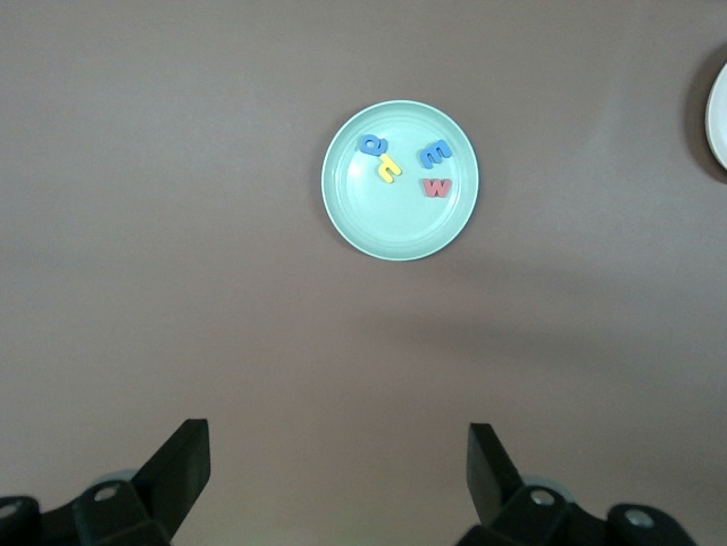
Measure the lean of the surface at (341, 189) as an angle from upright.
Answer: around 66°
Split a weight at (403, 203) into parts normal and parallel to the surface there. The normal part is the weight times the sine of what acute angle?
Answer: around 88°
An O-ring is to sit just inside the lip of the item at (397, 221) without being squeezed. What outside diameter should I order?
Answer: around 7.4 inches
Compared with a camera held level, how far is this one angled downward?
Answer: around 80°
